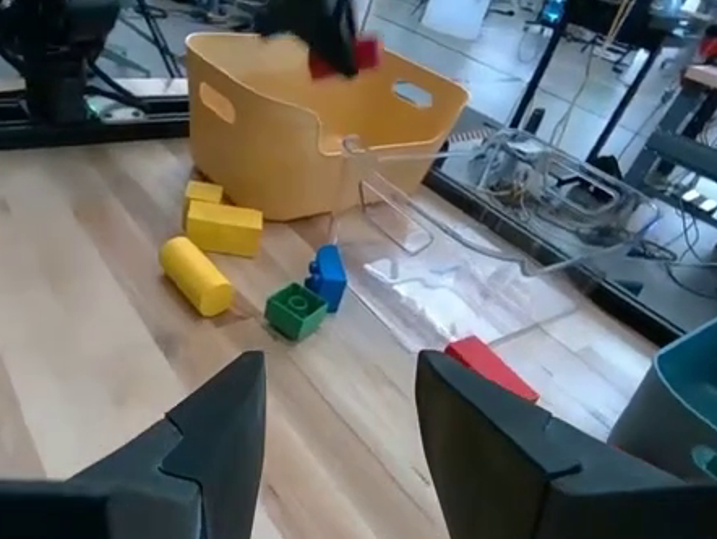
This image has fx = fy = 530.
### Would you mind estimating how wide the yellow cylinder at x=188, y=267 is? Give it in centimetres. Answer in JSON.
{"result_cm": 2.9}

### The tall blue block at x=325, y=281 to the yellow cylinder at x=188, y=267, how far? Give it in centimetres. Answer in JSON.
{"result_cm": 10.0}

